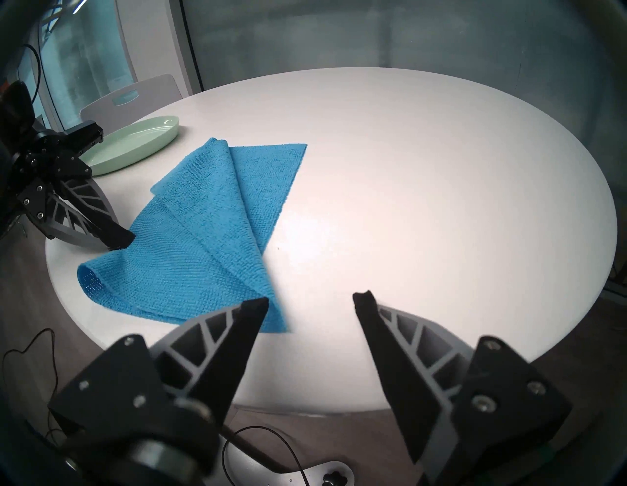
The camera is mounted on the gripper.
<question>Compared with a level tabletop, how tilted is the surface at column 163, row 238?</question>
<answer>2 deg</answer>
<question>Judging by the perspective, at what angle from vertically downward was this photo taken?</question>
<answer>44 deg</answer>
